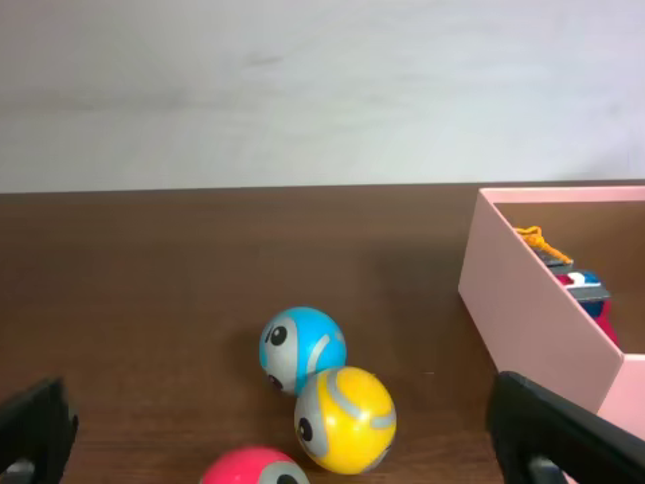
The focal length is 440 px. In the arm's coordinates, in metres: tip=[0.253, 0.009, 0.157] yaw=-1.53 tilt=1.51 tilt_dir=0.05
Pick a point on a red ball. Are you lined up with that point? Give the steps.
Red ball: pixel (251, 464)
Spot straight below the gripper: below the picture
Error right in the picture ≈ -0.019 m
Error up in the picture ≈ 0.059 m
Picture right, in the arm's axes = (cos(yaw), sin(yaw)) = (cos(-1.53), sin(-1.53)) = (0.041, -0.999)
Picture up, in the arm's axes = (-sin(yaw), cos(yaw)) = (0.999, 0.041)
Move = error right * picture right + error up * picture up = -0.019 * (0.041, -0.999) + 0.059 * (0.999, 0.041) = (0.058, 0.021) m
Target = tip + move = (0.253, 0.009) + (0.058, 0.021) = (0.311, 0.030) m
Distance to move = sqrt(0.058^2 + 0.021^2) = 0.062 m
Lined up (within 0.02 m)? 0.062 >= 0.02, so no
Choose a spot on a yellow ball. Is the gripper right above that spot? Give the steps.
Yellow ball: pixel (344, 408)
Spot straight below the gripper: below the picture
Error right in the picture ≈ 0.028 m
Error up in the picture ≈ 0.092 m
Picture right, in the arm's axes = (cos(yaw), sin(yaw)) = (cos(-1.53), sin(-1.53)) = (0.041, -0.999)
Picture up, in the arm's axes = (-sin(yaw), cos(yaw)) = (0.999, 0.041)
Move = error right * picture right + error up * picture up = 0.028 * (0.041, -0.999) + 0.092 * (0.999, 0.041) = (0.093, -0.024) m
Target = tip + move = (0.253, 0.009) + (0.093, -0.024) = (0.346, -0.015) m
Distance to move = sqrt(0.093^2 + (-0.024)^2) = 0.096 m
Lined up (within 0.02 m)? 0.096 >= 0.02, so no
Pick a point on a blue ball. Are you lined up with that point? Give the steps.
Blue ball: pixel (303, 344)
Spot straight below the gripper: below the picture
Error right in the picture ≈ 0.007 m
Error up in the picture ≈ 0.142 m
Picture right, in the arm's axes = (cos(yaw), sin(yaw)) = (cos(-1.53), sin(-1.53)) = (0.041, -0.999)
Picture up, in the arm's axes = (-sin(yaw), cos(yaw)) = (0.999, 0.041)
Move = error right * picture right + error up * picture up = 0.007 * (0.041, -0.999) + 0.142 * (0.999, 0.041) = (0.142, -0.001) m
Target = tip + move = (0.253, 0.009) + (0.142, -0.001) = (0.395, 0.008) m
Distance to move = sqrt(0.142^2 + (-0.001)^2) = 0.142 m
Lined up (within 0.02 m)? 0.142 >= 0.02, so no
